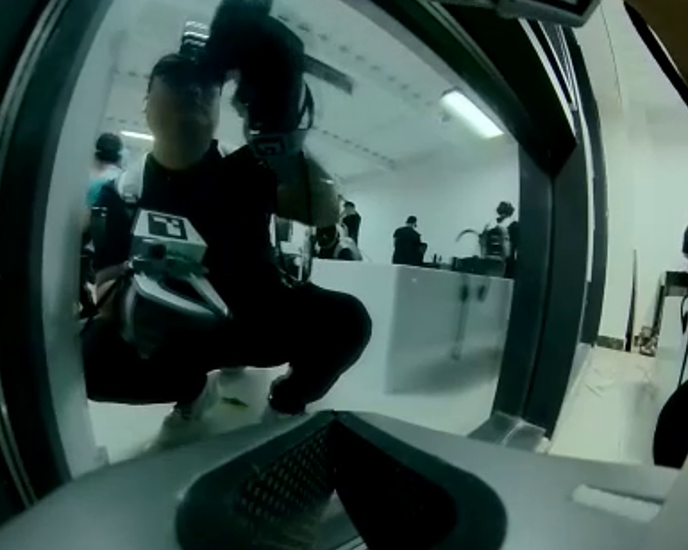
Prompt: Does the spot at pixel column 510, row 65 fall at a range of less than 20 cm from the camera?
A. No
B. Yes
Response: A. No

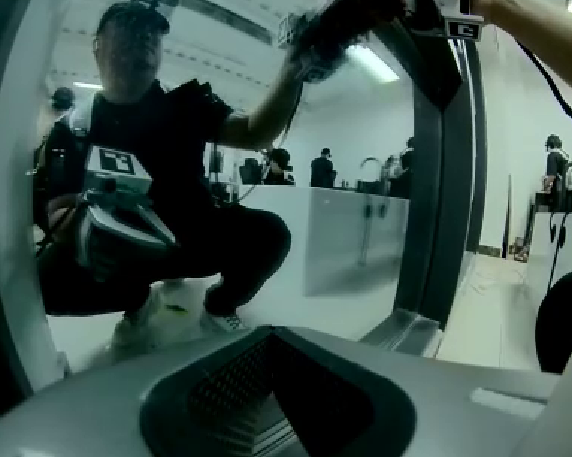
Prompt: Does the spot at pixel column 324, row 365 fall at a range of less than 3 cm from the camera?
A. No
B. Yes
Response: A. No

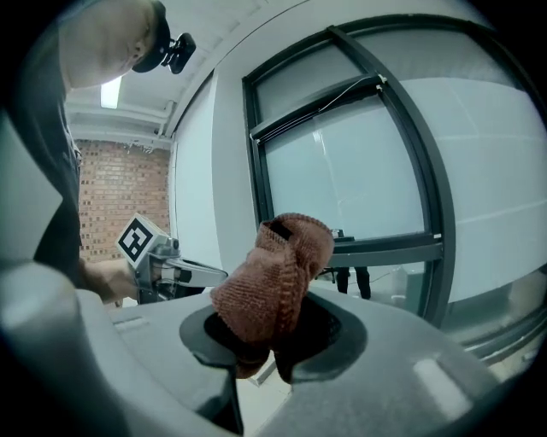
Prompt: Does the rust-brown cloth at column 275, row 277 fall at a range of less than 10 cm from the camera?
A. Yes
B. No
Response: A. Yes

